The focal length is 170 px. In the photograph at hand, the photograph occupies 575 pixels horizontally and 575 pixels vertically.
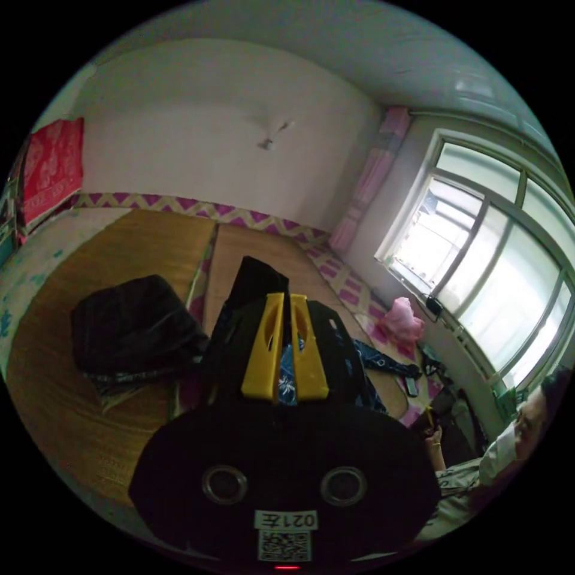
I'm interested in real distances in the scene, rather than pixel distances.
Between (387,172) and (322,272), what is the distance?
1875mm

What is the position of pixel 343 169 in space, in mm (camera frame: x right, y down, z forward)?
(803, -1867, 2117)

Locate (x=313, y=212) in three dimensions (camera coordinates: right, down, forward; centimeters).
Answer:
(35.6, -124.8, 249.2)

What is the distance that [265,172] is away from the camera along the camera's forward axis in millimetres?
1855

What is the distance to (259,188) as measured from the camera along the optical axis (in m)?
1.973

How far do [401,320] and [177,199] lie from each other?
2782 millimetres

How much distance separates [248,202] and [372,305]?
6.606ft

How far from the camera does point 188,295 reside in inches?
34.76

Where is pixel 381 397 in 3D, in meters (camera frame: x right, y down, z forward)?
(0.547, 0.640, 0.820)

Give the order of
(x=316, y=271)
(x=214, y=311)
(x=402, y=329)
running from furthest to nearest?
(x=316, y=271)
(x=402, y=329)
(x=214, y=311)

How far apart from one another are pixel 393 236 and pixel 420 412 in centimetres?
212.8

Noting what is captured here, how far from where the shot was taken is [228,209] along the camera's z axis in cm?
196.4

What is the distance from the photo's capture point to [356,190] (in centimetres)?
221.2

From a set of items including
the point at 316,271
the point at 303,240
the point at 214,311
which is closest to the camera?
the point at 214,311

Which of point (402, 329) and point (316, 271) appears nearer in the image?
point (402, 329)

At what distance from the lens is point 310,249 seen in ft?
7.840

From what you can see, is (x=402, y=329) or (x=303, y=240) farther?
(x=303, y=240)

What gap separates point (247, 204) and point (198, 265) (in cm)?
134.3

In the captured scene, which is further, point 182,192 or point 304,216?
point 304,216

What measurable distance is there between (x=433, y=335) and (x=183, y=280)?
2318mm

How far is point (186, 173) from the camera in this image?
1.481 m

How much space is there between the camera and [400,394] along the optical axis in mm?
880

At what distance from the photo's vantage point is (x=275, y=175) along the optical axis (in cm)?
192.1
